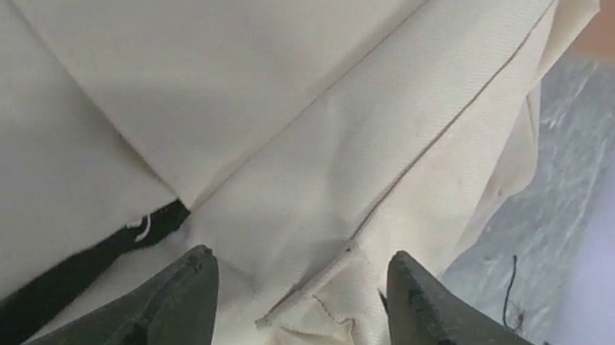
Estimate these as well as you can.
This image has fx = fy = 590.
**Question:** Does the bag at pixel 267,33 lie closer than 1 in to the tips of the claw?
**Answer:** nope

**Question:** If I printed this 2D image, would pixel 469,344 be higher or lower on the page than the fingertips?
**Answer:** lower

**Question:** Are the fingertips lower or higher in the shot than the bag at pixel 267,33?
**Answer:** lower

